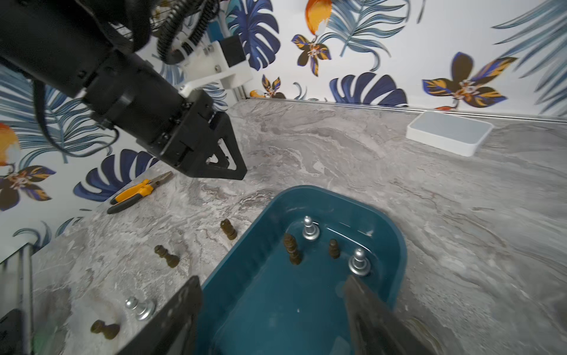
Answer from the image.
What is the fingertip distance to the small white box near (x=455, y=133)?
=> ~16.1 inches
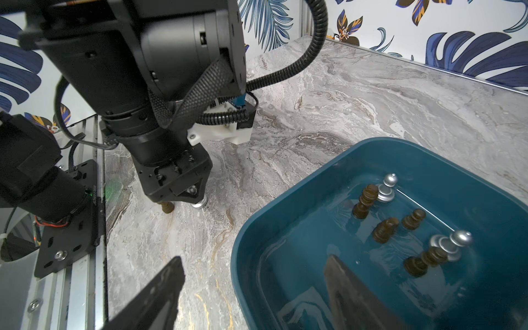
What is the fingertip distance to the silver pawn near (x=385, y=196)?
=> ~8.6 inches
